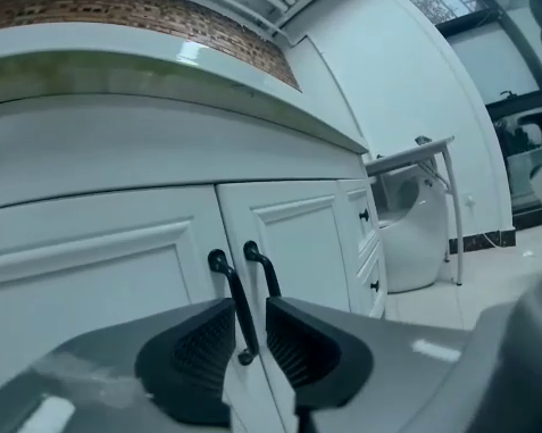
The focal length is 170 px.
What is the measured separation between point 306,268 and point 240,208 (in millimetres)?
134

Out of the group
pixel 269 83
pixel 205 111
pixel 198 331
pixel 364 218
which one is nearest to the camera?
pixel 198 331

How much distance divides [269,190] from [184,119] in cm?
12.0

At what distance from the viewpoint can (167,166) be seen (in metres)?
0.119

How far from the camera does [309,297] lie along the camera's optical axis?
235 millimetres

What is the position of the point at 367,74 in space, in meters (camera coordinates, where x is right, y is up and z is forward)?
(1.005, 1.363, 1.307)

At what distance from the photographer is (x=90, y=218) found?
7.3 centimetres

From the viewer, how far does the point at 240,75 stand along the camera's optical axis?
148 millimetres

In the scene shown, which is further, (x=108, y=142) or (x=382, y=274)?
(x=382, y=274)

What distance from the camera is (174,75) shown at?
0.348 feet

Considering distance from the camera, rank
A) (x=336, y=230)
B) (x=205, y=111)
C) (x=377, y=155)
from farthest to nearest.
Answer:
(x=377, y=155)
(x=336, y=230)
(x=205, y=111)

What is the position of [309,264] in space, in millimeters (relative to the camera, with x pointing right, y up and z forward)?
(56, -68, 244)

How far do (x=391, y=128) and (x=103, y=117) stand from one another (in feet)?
6.123

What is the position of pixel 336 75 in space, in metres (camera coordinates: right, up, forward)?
(0.765, 1.492, 1.501)

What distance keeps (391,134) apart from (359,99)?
0.473 m

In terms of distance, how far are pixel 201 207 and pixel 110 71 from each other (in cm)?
13.7

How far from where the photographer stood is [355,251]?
39.1 centimetres

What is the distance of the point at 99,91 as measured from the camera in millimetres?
77

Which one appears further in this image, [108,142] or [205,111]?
[205,111]

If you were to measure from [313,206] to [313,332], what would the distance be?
0.707 ft

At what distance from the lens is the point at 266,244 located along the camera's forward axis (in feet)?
0.609

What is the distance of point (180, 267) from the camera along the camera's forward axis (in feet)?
0.382
